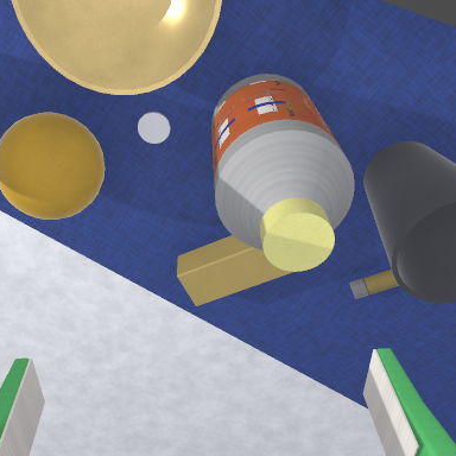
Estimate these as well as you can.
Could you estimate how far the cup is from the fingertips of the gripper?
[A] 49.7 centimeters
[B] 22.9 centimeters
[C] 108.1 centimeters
[B] 22.9 centimeters
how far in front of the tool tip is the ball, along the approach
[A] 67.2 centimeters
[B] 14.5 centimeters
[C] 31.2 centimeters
[B] 14.5 centimeters
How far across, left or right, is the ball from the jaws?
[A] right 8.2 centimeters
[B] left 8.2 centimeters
[B] left 8.2 centimeters
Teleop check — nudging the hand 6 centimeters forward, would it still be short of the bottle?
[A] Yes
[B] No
[A] Yes
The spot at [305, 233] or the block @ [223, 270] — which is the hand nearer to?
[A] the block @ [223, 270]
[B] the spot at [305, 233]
[B] the spot at [305, 233]
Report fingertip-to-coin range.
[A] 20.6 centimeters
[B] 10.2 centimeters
[A] 20.6 centimeters
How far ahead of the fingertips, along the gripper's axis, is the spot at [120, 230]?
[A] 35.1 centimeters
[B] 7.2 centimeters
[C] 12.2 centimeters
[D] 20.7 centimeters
[D] 20.7 centimeters
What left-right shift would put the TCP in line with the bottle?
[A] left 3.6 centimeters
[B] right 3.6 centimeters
[B] right 3.6 centimeters
